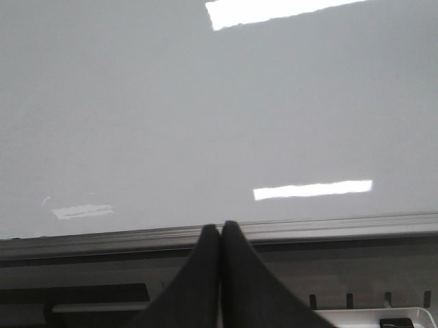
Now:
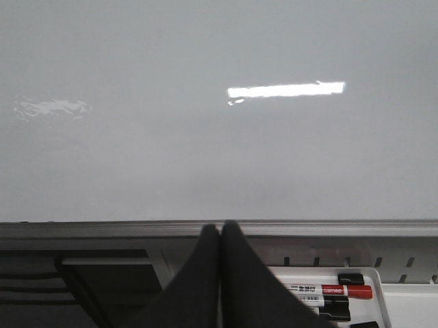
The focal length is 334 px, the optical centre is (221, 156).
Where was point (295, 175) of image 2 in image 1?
[307, 167]
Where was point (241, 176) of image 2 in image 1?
[249, 172]
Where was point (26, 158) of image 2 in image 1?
[30, 168]
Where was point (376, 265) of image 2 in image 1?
[425, 304]
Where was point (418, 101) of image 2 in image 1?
[429, 80]
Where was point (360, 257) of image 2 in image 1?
[403, 292]
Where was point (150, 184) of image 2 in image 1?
[152, 187]
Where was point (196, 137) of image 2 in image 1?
[200, 134]
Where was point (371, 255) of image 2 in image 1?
[418, 290]
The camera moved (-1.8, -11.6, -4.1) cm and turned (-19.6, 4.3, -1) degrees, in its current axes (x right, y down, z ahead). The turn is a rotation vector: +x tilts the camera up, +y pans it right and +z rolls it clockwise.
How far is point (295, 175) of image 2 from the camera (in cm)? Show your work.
In image 1: (307, 167)
Lens distortion: small
With the camera's turn undone = (307, 167) rotated by (19.6, -4.3, 1) degrees = (285, 51)
Disparity in y = 51 − 175 = -124 px
Pixels from centre = 51 − 156 = -105 px
Depth = (focal length × move down − pixels from centre × move ahead) / disparity = (334 × (-11.6) − (-105) × (-4.1)) / (-124) = (-3874.4 − 430.5) / (-124) = -4304.9 / (-124) = 34.7 cm
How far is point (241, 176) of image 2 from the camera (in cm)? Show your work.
In image 1: (249, 172)
Lens distortion: small
With the camera's turn undone = (249, 172) rotated by (19.6, -4.3, 1) degrees = (225, 55)
Disparity in y = 55 − 176 = -121 px
Pixels from centre = 55 − 156 = -101 px
Depth = (focal length × move down − pixels from centre × move ahead) / disparity = (334 × (-11.6) − (-101) × (-4.1)) / (-121) = (-3874.4 − 414.1) / (-121) = -4288.5 / (-121) = 35.4 cm
